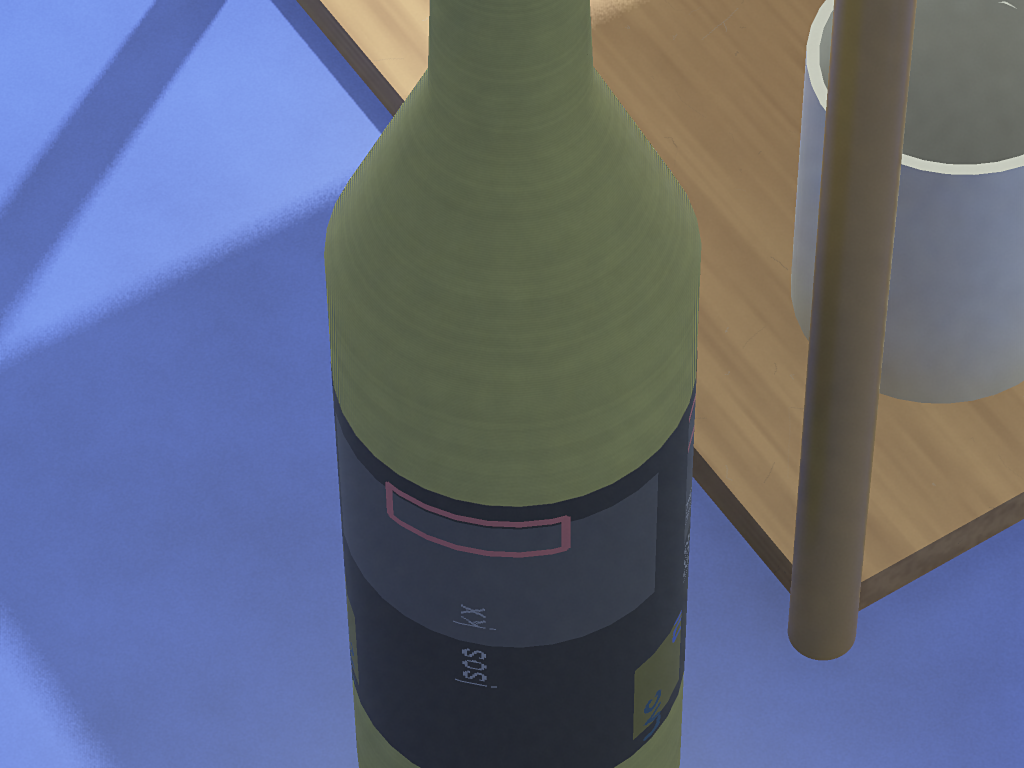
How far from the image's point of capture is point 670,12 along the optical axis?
3.845 feet

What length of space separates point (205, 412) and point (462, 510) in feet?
0.69

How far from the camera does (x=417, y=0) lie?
3.856ft

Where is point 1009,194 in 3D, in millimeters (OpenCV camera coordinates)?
(115, -44, 1033)

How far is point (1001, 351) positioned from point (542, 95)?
0.881ft

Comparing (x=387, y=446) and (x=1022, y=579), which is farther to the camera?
(x=1022, y=579)

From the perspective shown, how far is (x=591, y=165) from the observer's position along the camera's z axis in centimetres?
86.2

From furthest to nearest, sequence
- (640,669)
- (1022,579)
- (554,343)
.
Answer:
1. (1022,579)
2. (640,669)
3. (554,343)

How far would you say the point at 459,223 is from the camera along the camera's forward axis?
2.831 ft

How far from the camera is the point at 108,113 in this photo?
3.835 ft

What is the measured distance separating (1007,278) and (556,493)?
0.633ft

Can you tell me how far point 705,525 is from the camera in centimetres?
108.9

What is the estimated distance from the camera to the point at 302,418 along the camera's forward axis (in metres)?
1.11

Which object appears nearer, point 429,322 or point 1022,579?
point 429,322

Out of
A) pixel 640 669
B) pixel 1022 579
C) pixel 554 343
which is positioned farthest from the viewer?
pixel 1022 579

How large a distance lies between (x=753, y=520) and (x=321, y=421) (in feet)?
0.37

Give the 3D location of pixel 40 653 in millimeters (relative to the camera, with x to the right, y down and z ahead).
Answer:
(-112, 64, 1068)

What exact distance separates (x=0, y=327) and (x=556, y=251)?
0.971ft

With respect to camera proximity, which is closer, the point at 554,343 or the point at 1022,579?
the point at 554,343

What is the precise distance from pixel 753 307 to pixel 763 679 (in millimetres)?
103

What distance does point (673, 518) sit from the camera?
37.24 inches

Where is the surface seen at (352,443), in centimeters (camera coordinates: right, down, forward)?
(-3.3, 1.2, 92.5)

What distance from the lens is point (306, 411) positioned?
1.11 m
